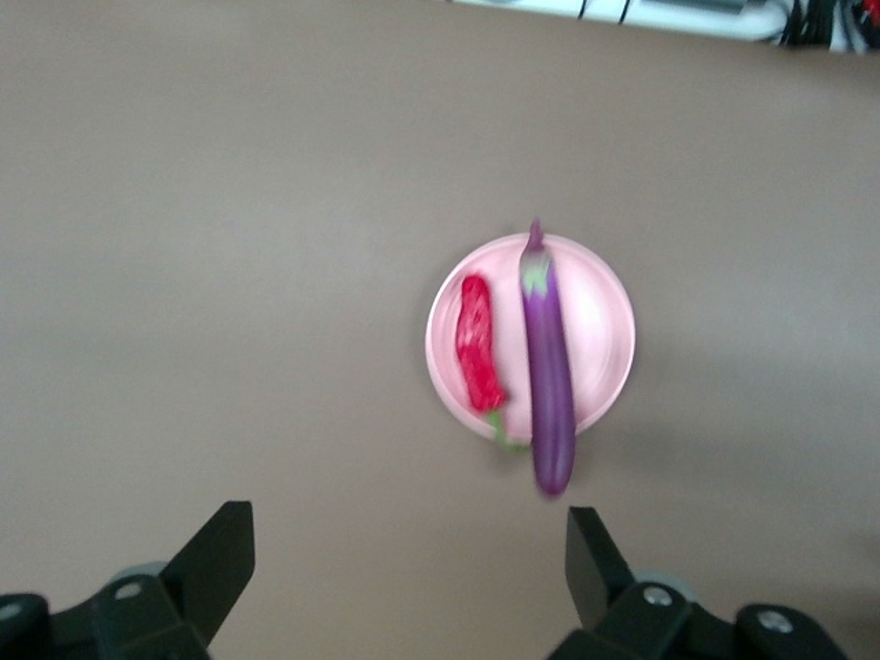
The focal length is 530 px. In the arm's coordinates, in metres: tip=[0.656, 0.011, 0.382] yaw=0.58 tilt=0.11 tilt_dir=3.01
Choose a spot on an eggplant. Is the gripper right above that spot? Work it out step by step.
Eggplant: pixel (554, 426)
Where the gripper would land: (465, 390)
Error right in the picture ~ 0.082 m
Error up in the picture ~ -0.028 m
Picture right, in the arm's axes = (cos(yaw), sin(yaw)) = (cos(0.58), sin(0.58)) = (0.836, 0.548)
Picture up, in the arm's axes = (-sin(yaw), cos(yaw)) = (-0.548, 0.836)
Move = error right * picture right + error up * picture up = 0.082 * (0.836, 0.548) + (-0.028) * (-0.548, 0.836) = (0.084, 0.022) m
Target = tip + move = (0.656, 0.011) + (0.084, 0.022) = (0.740, 0.033) m
Length of the move = sqrt(0.084**2 + 0.022**2) = 0.087 m
Lined up (within 0.02 m)? 0.087 >= 0.02, so no
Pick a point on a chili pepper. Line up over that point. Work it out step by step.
Chili pepper: pixel (487, 395)
Where the gripper would land: (465, 390)
Error right in the picture ~ 0.022 m
Error up in the picture ~ -0.003 m
Picture right, in the arm's axes = (cos(yaw), sin(yaw)) = (cos(0.58), sin(0.58)) = (0.836, 0.548)
Picture up, in the arm's axes = (-sin(yaw), cos(yaw)) = (-0.548, 0.836)
Move = error right * picture right + error up * picture up = 0.022 * (0.836, 0.548) + (-0.003) * (-0.548, 0.836) = (0.020, 0.010) m
Target = tip + move = (0.656, 0.011) + (0.020, 0.010) = (0.676, 0.021) m
Length of the move = sqrt(0.020**2 + 0.010**2) = 0.022 m
Lined up already (within 0.02 m)? 0.022 >= 0.02, so no
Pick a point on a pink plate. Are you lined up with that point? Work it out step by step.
Pink plate: pixel (597, 310)
Where the gripper would land: (465, 390)
Error right in the picture ~ 0.132 m
Error up in the picture ~ 0.077 m
Picture right, in the arm's axes = (cos(yaw), sin(yaw)) = (cos(0.58), sin(0.58)) = (0.836, 0.548)
Picture up, in the arm's axes = (-sin(yaw), cos(yaw)) = (-0.548, 0.836)
Move = error right * picture right + error up * picture up = 0.132 * (0.836, 0.548) + 0.077 * (-0.548, 0.836) = (0.068, 0.137) m
Target = tip + move = (0.656, 0.011) + (0.068, 0.137) = (0.724, 0.148) m
Length of the move = sqrt(0.068**2 + 0.137**2) = 0.153 m
Lined up (within 0.02 m)? 0.153 >= 0.02, so no
